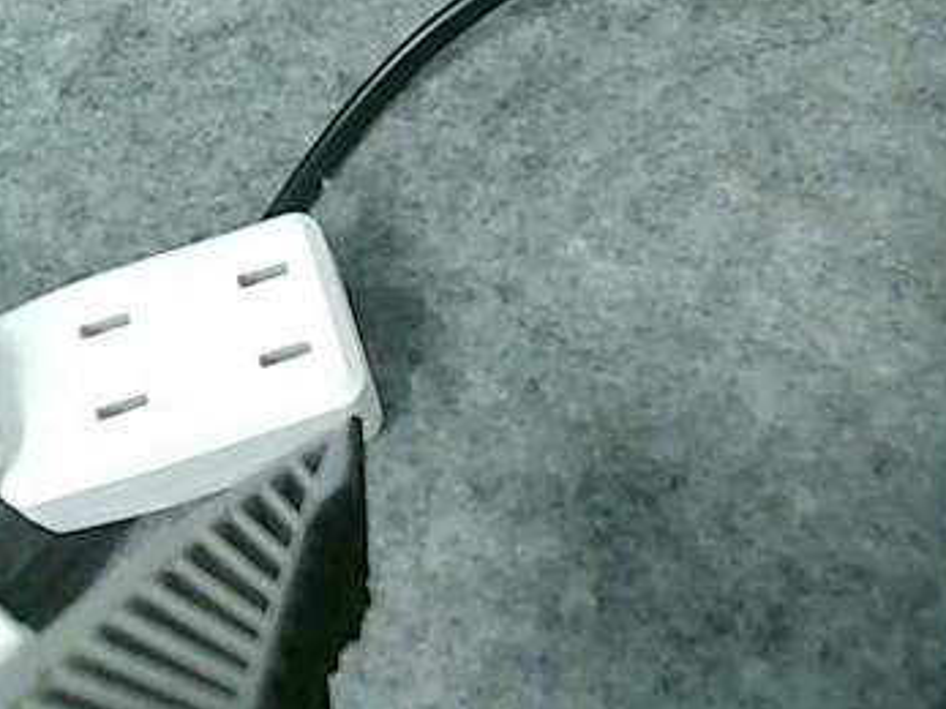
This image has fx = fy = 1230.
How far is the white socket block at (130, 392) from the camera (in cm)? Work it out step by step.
True size ≈ 4.1 cm
Edges: (0, 434), (353, 321)
Apparent size = √((353 - 0)² + (434 - 321)²) = 371 px
Distance = focal length · true size / apparent size = 1230 · 4.1 / 371 = 13.6 cm
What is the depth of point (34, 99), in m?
0.184
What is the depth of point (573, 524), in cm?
15.1
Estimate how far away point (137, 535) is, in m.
0.154
